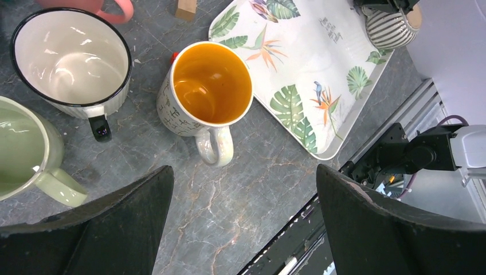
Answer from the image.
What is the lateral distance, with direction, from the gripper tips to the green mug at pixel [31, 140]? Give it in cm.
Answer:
23.6cm to the left
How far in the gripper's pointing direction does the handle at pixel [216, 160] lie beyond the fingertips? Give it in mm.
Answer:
72mm
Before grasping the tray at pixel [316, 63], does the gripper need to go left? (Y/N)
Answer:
N
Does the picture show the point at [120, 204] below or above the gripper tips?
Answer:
below
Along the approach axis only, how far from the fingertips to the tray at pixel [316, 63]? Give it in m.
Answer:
0.319m
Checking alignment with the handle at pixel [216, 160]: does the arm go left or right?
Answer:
left
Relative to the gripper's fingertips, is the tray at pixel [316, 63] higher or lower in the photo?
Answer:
higher
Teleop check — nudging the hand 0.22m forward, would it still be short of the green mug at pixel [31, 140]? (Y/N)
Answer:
N
